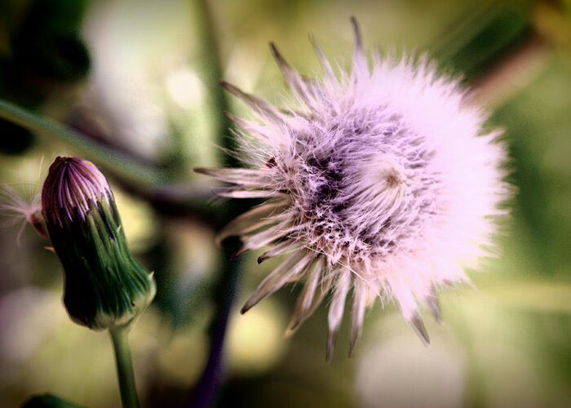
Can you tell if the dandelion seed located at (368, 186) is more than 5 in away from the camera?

No.

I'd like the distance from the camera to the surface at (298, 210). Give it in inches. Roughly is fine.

About 3 in.

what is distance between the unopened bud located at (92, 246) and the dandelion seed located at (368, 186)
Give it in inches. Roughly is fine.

About 1 in.

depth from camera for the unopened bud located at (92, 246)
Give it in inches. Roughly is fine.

About 3 in.

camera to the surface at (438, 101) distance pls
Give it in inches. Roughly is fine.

About 3 in.

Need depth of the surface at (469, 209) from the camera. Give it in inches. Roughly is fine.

About 3 in.

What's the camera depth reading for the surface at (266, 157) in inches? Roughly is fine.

About 3 in.

